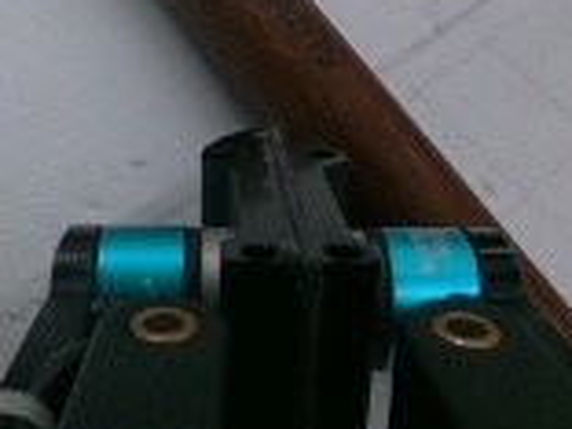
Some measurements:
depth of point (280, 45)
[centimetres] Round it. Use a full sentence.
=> Point (280, 45) is at a depth of 11 centimetres.
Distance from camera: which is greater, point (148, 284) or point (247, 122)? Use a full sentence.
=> Ranking point (148, 284) and point (247, 122) by depth, the farther comes out as point (247, 122).
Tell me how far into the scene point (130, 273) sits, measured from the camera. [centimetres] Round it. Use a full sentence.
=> The range from the camera to point (130, 273) is 8 centimetres.
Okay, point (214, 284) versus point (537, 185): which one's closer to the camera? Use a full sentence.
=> Between point (214, 284) and point (537, 185), the one closer to the camera is point (214, 284).
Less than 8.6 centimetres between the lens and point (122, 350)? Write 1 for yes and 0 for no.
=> 1
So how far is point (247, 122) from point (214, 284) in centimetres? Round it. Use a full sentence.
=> Measured in 3D, the distance from point (247, 122) to point (214, 284) is 5 centimetres.
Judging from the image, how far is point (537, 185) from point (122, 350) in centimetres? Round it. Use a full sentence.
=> Point (537, 185) and point (122, 350) are 9 centimetres apart.
